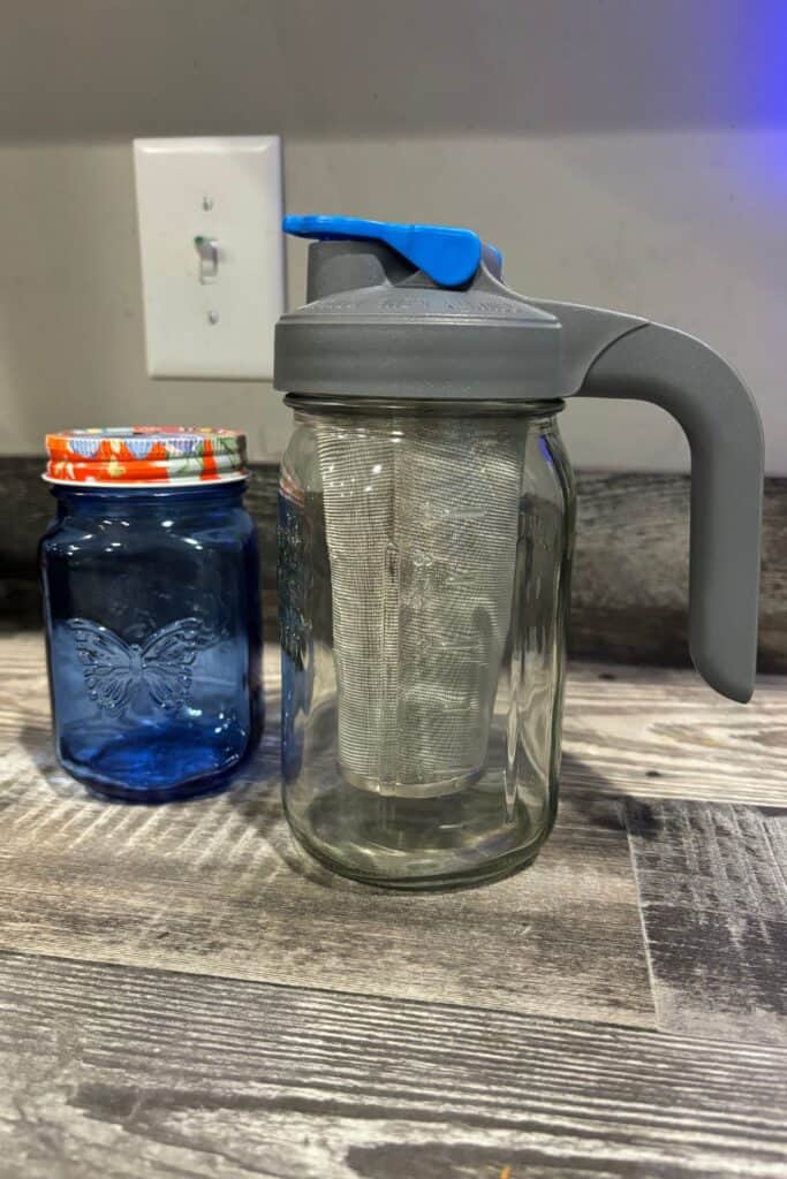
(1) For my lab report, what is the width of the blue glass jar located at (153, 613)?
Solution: 3.1 inches
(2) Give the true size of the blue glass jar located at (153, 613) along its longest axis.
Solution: 5.5 inches
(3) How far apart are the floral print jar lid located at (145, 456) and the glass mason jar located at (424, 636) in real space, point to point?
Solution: 4.5 inches
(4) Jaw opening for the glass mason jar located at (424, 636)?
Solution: 3.7 inches
